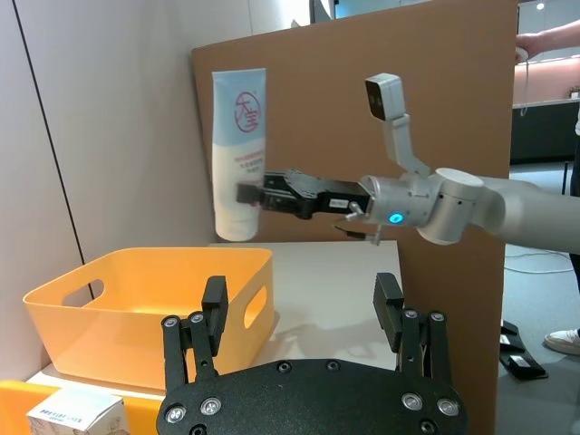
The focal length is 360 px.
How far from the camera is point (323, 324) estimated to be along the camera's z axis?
55.1 cm

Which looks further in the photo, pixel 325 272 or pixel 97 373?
pixel 325 272

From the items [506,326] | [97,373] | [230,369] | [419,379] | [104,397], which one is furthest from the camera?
[506,326]

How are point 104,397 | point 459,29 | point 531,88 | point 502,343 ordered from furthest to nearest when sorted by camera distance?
1. point 531,88
2. point 502,343
3. point 459,29
4. point 104,397

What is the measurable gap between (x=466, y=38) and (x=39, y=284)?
848 mm

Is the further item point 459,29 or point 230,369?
point 459,29

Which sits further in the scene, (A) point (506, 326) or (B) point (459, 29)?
(A) point (506, 326)

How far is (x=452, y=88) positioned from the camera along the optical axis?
71.9 centimetres

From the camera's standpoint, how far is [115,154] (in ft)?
2.137

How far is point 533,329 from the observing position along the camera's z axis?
1.641 m

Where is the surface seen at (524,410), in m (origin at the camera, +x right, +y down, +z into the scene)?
(0.809, 0.658, 1.215)

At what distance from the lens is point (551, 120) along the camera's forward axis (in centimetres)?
261.6

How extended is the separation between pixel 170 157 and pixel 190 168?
8.7 cm

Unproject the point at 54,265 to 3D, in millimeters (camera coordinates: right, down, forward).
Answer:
(-350, 69, 527)

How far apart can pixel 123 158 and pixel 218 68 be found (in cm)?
34.2

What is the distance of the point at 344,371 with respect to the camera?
0.134 meters

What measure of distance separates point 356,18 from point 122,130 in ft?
1.713

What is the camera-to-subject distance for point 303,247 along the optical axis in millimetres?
897

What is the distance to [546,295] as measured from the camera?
191.2 centimetres

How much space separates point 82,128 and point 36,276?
24.5 centimetres

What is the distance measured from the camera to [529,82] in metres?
3.192

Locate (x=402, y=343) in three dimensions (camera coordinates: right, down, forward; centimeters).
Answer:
(4.7, 5.2, 14.8)

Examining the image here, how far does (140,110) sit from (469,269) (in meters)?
0.793
